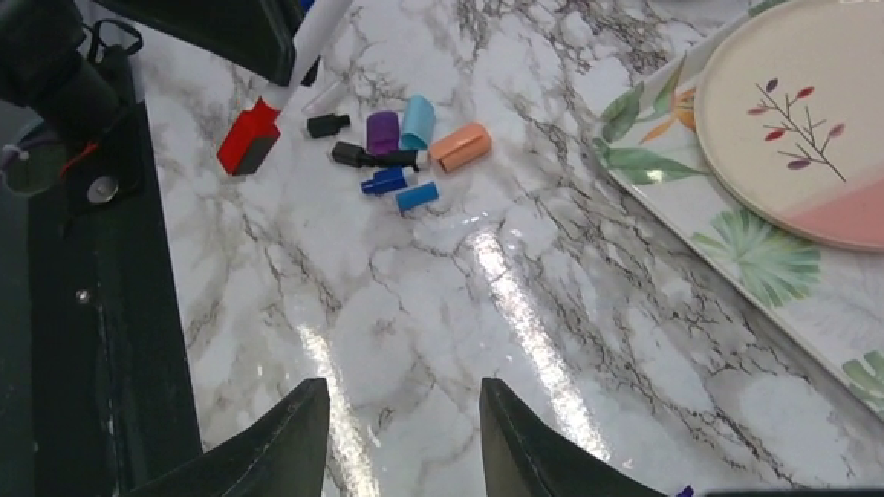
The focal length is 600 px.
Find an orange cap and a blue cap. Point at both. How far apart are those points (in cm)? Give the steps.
Orange cap: at (470, 142), depth ≈ 43.0 cm
Blue cap: at (418, 116), depth ≈ 44.7 cm
Difference in the image plane ≈ 4.5 cm
Depth difference = 44.7 − 43.0 = 1.7 cm
Total distance = √(difference in the image plane² + depth difference²) = √(4.5² + 1.7²) = 4.8 cm
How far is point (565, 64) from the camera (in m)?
0.462
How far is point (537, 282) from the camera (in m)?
0.390
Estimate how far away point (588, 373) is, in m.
0.358
